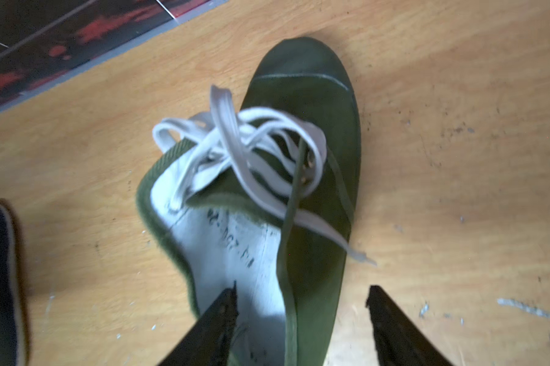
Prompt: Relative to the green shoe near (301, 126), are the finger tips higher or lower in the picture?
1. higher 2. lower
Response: 2. lower

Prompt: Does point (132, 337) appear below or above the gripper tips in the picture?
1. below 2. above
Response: 1. below

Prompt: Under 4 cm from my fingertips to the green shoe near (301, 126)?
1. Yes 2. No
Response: 2. No

